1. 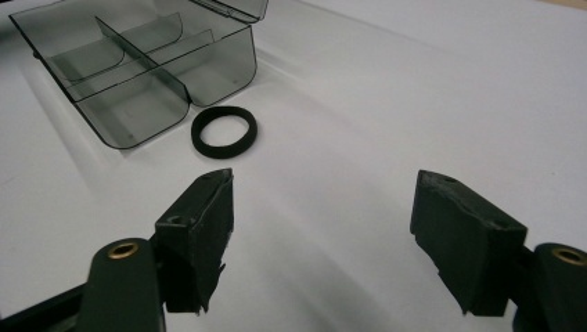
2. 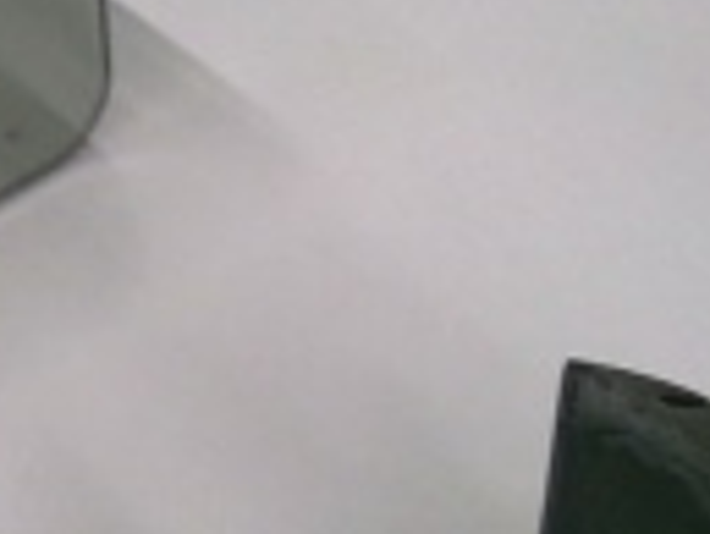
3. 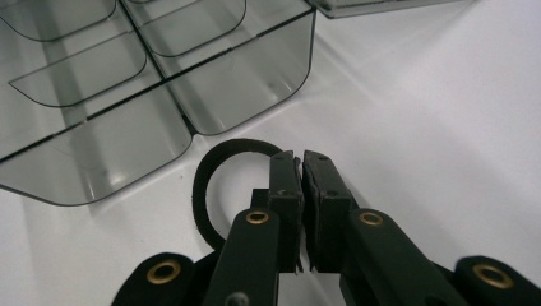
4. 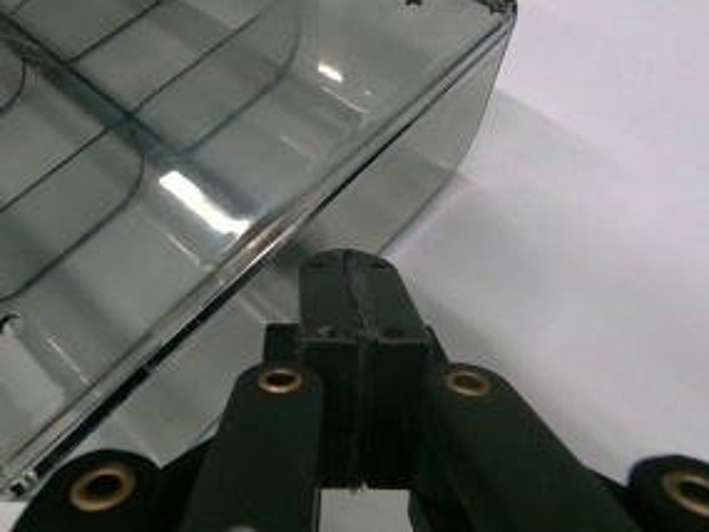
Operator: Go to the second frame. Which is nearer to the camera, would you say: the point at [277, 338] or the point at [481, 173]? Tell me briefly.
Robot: The point at [277, 338] sits closer.
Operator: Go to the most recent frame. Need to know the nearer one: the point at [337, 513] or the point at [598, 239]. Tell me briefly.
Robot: That's the point at [337, 513].
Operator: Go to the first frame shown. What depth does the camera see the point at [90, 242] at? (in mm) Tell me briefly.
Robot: Somewhere near 155 mm.
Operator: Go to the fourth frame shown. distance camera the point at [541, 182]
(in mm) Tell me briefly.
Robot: About 149 mm from the camera.
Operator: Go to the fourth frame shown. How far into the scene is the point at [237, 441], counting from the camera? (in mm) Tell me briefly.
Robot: I'd estimate 60 mm.
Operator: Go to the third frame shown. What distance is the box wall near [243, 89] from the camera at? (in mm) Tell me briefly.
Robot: Somewhere near 114 mm.
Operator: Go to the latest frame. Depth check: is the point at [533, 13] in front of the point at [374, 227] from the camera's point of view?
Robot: Nope.
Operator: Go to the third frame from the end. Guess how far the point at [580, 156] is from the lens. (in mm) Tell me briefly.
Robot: Its depth is about 226 mm.
